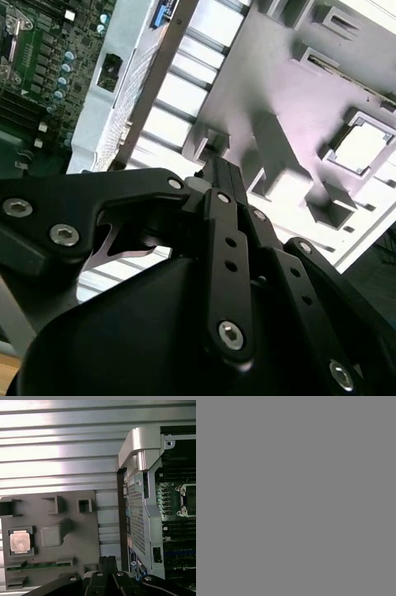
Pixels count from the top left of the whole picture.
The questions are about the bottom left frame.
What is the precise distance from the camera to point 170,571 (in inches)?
11.48

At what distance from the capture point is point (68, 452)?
0.380 metres

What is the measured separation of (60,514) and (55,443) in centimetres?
16.7

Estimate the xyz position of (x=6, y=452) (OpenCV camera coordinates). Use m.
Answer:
(-0.215, -0.107, 0.378)

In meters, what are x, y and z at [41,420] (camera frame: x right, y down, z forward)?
(-0.134, -0.183, 0.381)

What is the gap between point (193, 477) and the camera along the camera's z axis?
363mm

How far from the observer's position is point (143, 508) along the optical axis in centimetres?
22.8

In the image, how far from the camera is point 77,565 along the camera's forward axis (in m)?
0.364

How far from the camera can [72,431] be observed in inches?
15.04

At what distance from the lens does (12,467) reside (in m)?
0.377

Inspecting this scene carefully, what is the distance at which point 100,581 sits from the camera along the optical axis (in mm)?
99

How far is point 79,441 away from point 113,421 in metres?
0.095

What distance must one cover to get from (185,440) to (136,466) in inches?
2.85

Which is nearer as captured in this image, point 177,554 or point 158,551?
point 158,551

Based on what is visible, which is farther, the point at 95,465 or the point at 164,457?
the point at 95,465

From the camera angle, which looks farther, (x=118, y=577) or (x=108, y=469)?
(x=108, y=469)

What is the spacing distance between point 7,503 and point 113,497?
0.239 m
